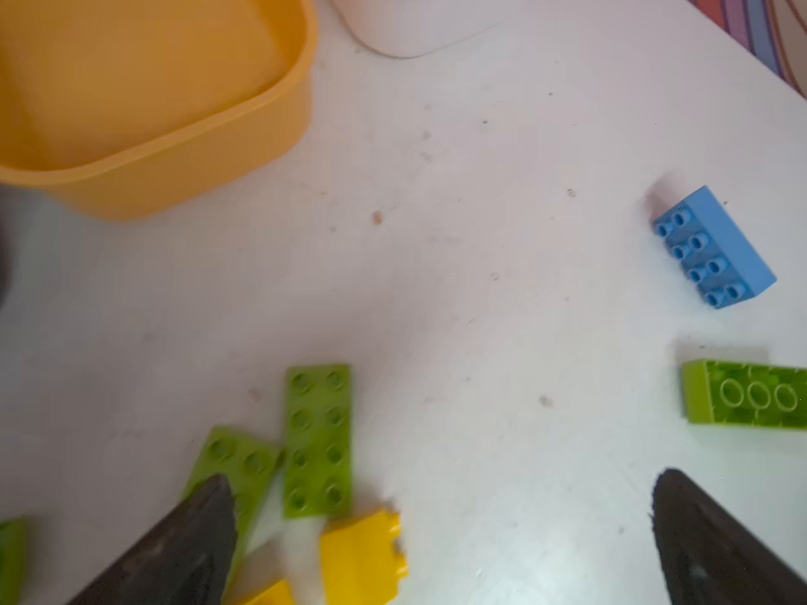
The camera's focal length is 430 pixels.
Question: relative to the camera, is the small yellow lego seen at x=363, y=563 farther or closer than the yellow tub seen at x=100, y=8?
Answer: closer

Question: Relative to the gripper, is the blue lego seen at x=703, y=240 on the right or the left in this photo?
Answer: right

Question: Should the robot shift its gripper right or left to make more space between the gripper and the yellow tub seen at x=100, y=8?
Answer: right

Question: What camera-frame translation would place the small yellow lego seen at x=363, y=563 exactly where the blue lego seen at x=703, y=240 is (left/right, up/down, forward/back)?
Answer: right by 0.185 metres, up by 0.127 metres and forward by 0.073 metres

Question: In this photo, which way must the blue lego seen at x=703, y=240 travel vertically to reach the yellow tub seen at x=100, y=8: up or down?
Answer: up

